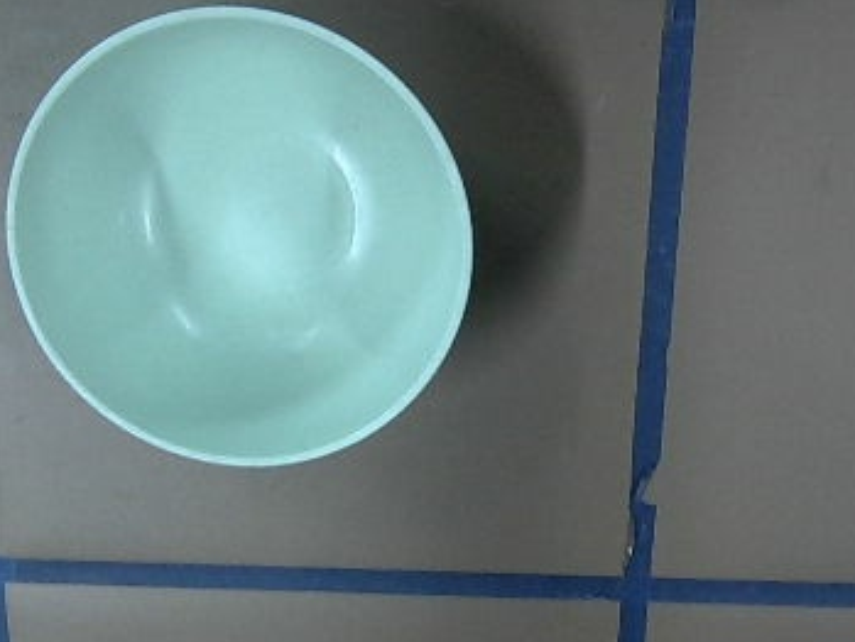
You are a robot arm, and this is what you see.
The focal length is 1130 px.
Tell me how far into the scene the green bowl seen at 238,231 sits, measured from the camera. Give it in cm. 37.9 cm
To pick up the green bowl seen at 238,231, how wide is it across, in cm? 13.6 cm
